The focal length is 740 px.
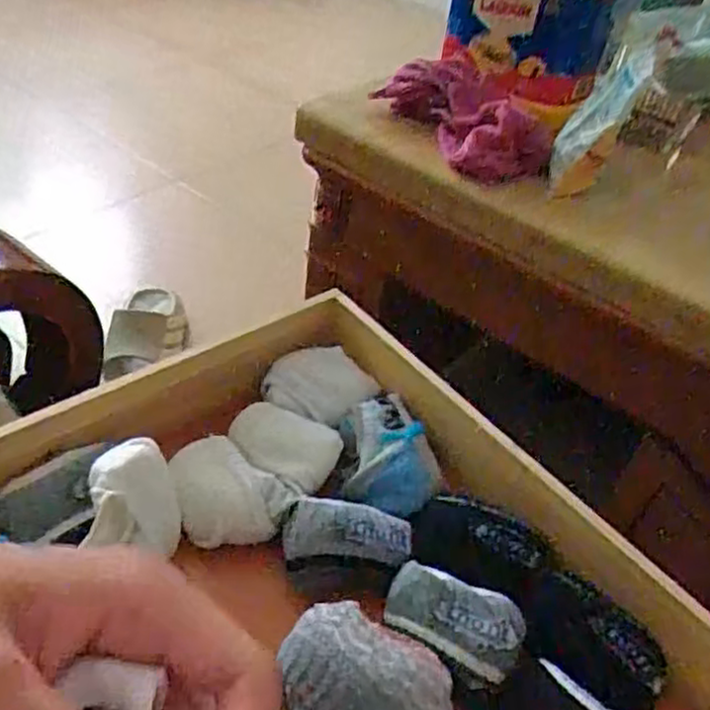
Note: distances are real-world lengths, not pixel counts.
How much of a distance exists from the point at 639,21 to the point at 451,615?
0.929 metres

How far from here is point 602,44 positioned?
3.518 feet

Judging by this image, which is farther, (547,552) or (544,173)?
(544,173)

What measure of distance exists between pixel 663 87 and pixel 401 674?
2.830 feet

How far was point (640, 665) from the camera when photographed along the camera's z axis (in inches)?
17.14

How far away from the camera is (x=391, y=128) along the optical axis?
0.945 meters

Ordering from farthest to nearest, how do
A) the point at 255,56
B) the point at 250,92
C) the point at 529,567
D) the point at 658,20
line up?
the point at 658,20, the point at 250,92, the point at 255,56, the point at 529,567

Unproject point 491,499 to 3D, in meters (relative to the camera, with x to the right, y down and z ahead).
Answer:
(0.094, 0.099, 0.507)

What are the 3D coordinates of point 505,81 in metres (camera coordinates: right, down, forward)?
(0.186, -0.338, 0.912)

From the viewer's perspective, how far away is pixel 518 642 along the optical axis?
437 millimetres

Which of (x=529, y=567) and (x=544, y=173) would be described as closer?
(x=529, y=567)

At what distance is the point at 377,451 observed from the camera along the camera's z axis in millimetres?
543

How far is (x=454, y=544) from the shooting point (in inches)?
19.85

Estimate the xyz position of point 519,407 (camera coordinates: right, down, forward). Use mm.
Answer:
(182, 59, 816)

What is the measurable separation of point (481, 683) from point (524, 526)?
0.107 meters

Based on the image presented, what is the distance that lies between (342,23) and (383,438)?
494 mm

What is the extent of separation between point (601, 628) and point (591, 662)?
0.067ft

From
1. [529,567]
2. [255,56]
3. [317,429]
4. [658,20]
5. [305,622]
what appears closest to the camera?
[305,622]

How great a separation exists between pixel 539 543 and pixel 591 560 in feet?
0.115

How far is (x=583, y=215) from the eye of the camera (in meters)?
0.864

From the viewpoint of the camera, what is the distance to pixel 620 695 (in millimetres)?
435

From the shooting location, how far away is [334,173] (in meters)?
0.886

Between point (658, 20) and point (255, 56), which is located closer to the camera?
point (255, 56)
